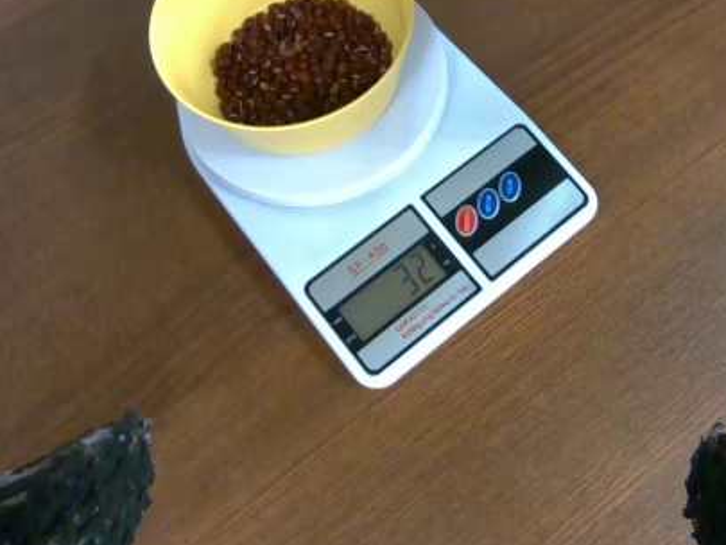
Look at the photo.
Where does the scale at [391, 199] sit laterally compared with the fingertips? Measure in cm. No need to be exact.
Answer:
Approximately 2cm left.
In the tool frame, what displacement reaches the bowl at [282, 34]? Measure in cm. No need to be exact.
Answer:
Move 8cm left, 4cm up and 25cm forward.
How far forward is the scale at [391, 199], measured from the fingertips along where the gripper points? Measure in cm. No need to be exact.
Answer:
Around 21cm to go.
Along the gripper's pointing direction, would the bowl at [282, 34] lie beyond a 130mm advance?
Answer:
yes
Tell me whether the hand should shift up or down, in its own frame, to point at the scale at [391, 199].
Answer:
You'd move down.
